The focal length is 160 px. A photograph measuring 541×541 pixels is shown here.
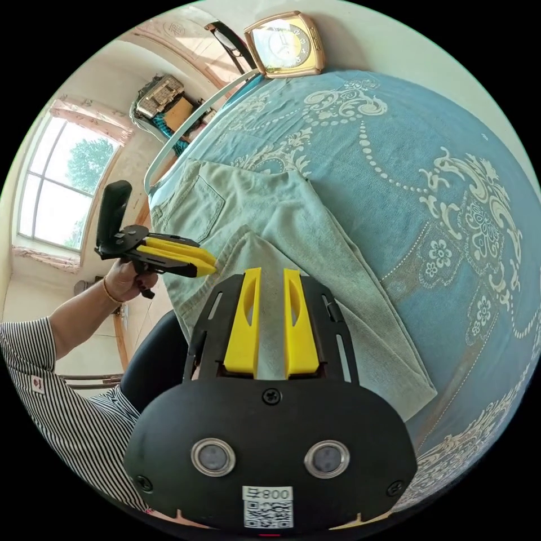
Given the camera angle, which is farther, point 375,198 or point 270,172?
point 270,172

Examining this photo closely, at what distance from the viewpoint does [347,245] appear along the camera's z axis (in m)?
0.19

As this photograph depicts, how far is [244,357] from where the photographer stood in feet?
0.21

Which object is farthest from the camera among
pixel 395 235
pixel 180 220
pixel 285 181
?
pixel 180 220

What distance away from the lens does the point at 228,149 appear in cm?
40.0

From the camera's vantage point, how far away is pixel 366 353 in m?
0.16

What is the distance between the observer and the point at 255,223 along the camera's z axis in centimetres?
27.0

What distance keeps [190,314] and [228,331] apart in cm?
27.4

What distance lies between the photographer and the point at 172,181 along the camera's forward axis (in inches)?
21.52

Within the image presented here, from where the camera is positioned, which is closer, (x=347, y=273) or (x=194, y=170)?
(x=347, y=273)

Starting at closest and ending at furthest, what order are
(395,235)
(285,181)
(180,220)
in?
(395,235) < (285,181) < (180,220)

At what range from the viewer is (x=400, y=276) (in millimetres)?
167

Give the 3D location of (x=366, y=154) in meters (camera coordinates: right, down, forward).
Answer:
(0.178, -0.222, 0.206)

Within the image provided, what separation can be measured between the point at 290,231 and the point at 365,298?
0.467ft

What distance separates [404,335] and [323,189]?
25.2 centimetres

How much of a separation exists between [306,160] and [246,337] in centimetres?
33.4

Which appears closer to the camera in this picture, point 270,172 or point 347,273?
point 347,273

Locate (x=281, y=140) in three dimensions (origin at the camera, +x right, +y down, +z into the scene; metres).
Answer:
(0.031, -0.333, 0.304)

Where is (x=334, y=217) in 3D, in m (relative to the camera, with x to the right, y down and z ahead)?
(0.098, -0.086, 0.217)

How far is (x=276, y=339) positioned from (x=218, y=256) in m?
0.18

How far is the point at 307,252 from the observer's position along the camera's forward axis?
8.57 inches

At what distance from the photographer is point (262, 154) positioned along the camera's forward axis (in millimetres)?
323

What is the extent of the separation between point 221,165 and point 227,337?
0.44m
